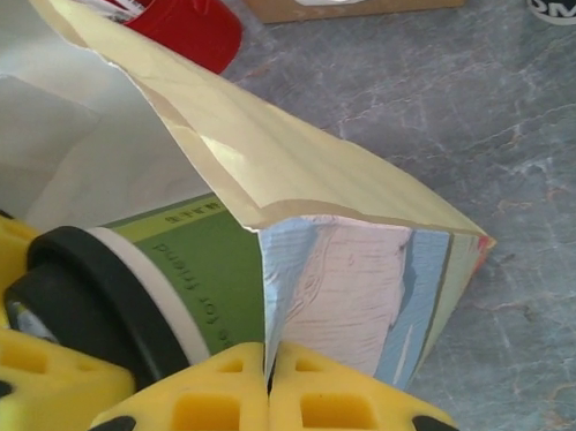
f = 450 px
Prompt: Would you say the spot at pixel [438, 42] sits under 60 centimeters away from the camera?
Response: yes

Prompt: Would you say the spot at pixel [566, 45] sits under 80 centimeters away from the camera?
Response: yes

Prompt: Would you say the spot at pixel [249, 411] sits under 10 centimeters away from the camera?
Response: yes

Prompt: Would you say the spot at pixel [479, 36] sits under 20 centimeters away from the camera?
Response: no

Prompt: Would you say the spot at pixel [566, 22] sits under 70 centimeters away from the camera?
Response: yes

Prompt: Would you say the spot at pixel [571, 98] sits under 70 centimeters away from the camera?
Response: yes

